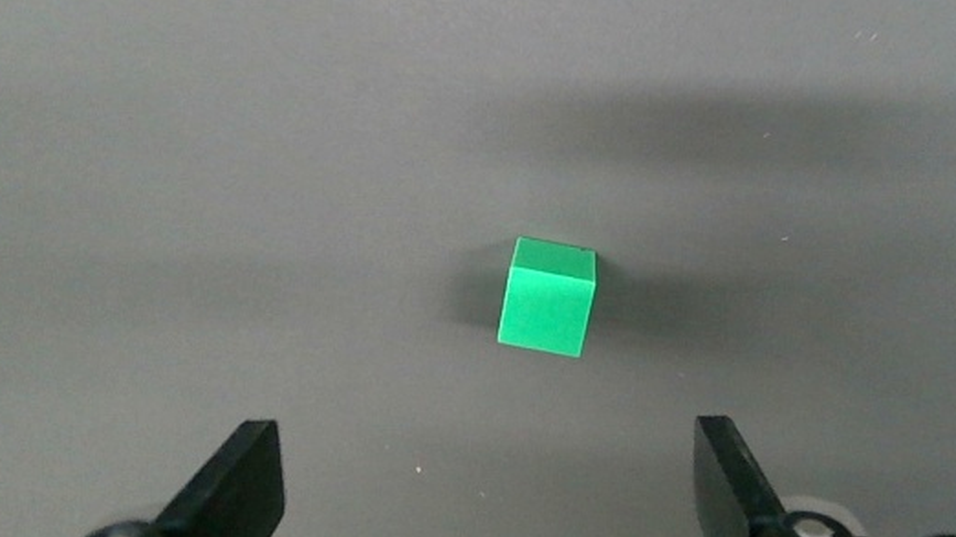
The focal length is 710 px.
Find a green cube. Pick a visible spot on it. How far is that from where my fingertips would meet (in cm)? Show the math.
Where the fingertips would meet: at (490, 465), depth ≈ 16.4 cm
Green cube: at (552, 275), depth ≈ 27.9 cm
Forward = object depth - fingertip depth = 27.9 - 16.4 = 11.5 cm
Right of the fingertips ≈ 1.7 cm
Down from the fingertips ≈ -3.1 cm
Straight-line distance = sqrt(forward^2 + right^2 + down^2) = sqrt(11.5^2 + 1.7^2 + (-3.1)^2) = 12.0 cm
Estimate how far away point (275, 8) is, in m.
0.29
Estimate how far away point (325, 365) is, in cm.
33.8
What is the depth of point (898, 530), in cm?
34.1
